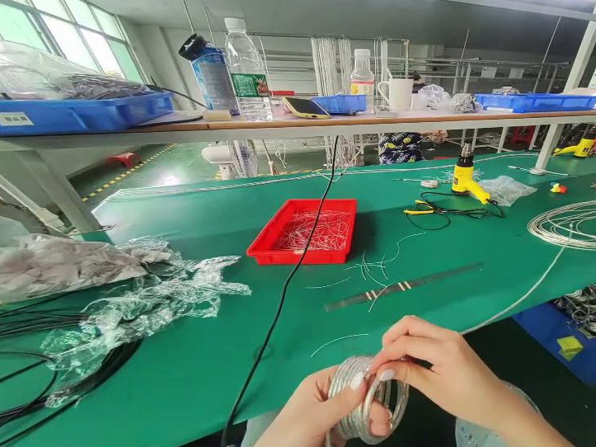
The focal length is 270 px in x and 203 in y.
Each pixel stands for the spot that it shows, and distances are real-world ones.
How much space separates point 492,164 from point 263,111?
1330mm

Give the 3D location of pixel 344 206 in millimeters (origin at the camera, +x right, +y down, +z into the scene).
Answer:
(159, -75, 934)

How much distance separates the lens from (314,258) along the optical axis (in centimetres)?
71.9

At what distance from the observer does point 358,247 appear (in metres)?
0.760

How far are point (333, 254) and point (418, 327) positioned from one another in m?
0.465

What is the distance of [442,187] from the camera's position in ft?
3.534

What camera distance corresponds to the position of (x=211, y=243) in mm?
1287

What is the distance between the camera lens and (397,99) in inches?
29.32

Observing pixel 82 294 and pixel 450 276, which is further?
pixel 82 294

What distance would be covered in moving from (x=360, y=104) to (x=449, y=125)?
1098mm

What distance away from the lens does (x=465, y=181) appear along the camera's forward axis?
3.075ft

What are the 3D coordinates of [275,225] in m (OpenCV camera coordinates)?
(-0.060, 0.004, 0.865)

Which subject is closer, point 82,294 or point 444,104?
point 444,104

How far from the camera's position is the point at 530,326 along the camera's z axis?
3.284 feet

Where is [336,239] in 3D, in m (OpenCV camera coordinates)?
(0.113, 0.064, 0.816)

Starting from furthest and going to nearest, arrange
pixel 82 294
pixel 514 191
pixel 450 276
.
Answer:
pixel 514 191
pixel 82 294
pixel 450 276

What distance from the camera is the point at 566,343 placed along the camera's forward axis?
2.806 ft

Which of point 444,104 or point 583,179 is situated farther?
point 583,179

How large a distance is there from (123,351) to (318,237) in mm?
470

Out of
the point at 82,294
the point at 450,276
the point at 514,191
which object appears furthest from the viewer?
the point at 514,191

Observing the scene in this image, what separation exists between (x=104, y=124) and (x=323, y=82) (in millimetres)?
2215

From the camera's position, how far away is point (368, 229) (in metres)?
0.833

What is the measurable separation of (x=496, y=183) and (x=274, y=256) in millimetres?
1037
